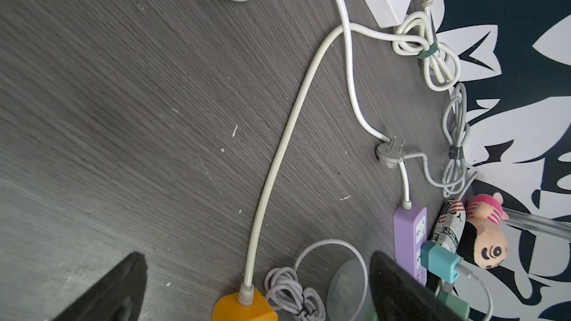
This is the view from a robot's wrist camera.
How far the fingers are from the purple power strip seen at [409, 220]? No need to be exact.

roughly 37 centimetres

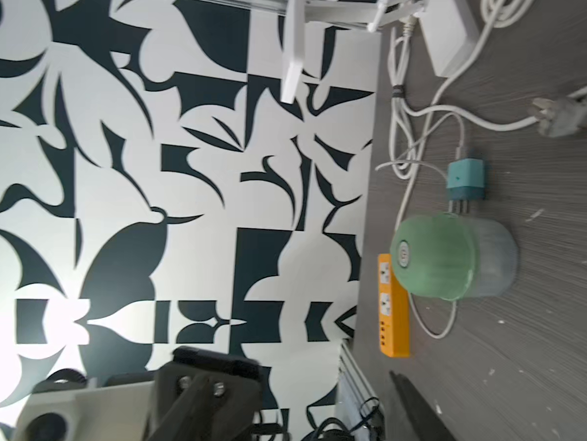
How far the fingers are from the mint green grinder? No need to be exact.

roughly 28 centimetres

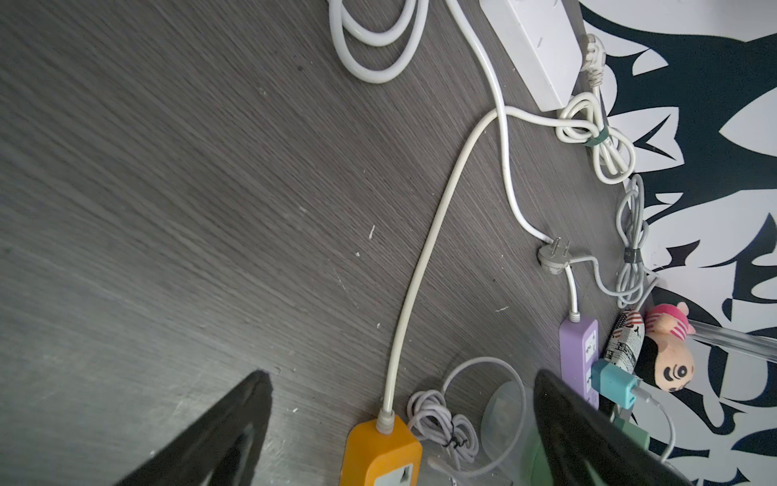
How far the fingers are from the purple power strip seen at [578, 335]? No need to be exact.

roughly 37 centimetres

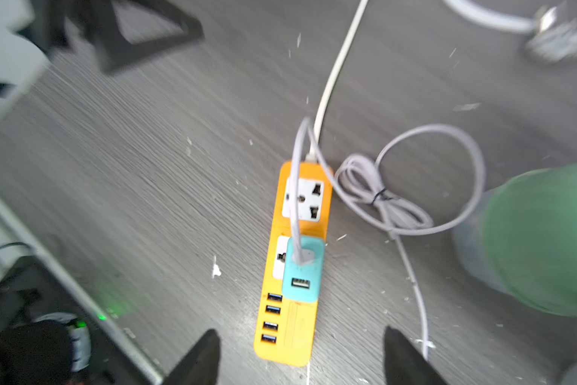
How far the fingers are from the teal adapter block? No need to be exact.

roughly 9 centimetres

